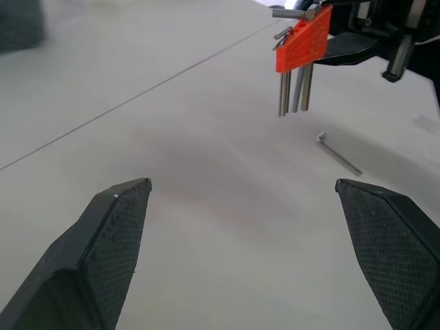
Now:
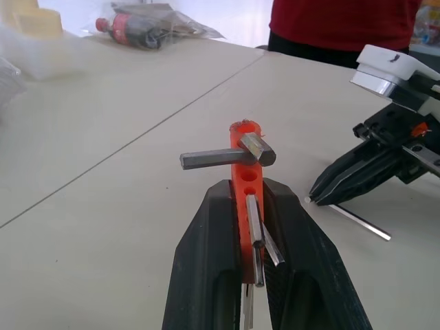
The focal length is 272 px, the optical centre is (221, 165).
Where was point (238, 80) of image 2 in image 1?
[252, 42]
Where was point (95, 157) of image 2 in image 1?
[132, 90]
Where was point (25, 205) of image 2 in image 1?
[81, 119]
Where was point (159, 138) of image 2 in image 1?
[185, 83]
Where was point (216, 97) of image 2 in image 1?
[233, 54]
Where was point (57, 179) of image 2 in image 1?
[103, 102]
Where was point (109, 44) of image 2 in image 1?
out of view
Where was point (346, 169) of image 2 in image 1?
moved
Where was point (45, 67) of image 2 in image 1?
out of view
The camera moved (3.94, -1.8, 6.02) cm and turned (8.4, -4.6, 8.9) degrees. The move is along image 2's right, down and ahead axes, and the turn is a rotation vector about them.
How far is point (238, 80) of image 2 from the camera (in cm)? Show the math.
In image 1: (252, 42)
Lens distortion: small
Without the rotation = (252, 42) rotated by (-8.4, 4.6, -8.9) degrees = (256, 82)
Parallax in x = 256 − 238 = 18 px
Pixels from centre = 256 − 221 = 35 px
Depth = (focal length × move right − pixels from centre × move ahead) / parallax = (272 × 3.94 − 35 × 6.02) / 18 = (1071.68 − 210.7) / 18 = 860.98 / 18 = 47.8 cm
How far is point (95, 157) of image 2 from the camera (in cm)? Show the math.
In image 1: (132, 90)
Lens distortion: small
Without the rotation = (132, 90) rotated by (-8.4, 4.6, -8.9) degrees = (151, 145)
Parallax in x = 151 − 95 = 56 px
Pixels from centre = 151 − 221 = -70 px
Depth = (focal length × move right − pixels from centre × move ahead) / parallax = (272 × 3.94 − (-70) × 6.02) / 56 = (1071.68 − (-421.4)) / 56 = 1493.08 / 56 = 26.7 cm
